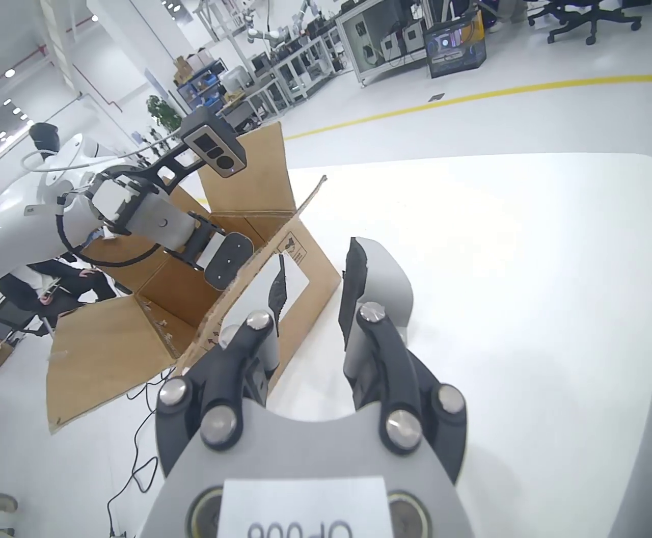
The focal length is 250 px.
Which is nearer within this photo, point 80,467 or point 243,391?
point 243,391

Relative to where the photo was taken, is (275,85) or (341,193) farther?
(275,85)

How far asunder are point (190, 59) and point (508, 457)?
683.7 cm

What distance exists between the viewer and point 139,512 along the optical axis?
3.189 ft

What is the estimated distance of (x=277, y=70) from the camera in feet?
14.270

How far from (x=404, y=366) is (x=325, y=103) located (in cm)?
450.7

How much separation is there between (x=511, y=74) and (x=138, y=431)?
354.3cm

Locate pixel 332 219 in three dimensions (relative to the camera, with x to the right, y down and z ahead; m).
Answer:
(0.042, -0.103, 0.587)

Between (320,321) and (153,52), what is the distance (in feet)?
21.483

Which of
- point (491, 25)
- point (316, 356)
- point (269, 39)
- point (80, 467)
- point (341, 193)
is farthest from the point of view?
point (269, 39)

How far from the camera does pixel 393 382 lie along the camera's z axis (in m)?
0.066

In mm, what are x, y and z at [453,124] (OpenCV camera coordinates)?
(1034, -1031, 1719)

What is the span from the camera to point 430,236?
1.332ft

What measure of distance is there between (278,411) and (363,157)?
2.106m

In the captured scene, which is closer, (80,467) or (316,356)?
(316,356)

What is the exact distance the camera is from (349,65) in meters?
4.609

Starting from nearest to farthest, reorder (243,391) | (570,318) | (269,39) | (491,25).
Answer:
(243,391), (570,318), (491,25), (269,39)

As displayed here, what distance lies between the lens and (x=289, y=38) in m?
4.281

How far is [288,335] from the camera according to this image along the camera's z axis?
1.221 ft

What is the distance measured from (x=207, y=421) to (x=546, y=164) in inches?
21.69

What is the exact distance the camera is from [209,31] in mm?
4697

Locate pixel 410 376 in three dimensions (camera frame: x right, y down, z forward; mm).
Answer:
(27, 32, 68)

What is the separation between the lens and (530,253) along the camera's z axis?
30.4 cm
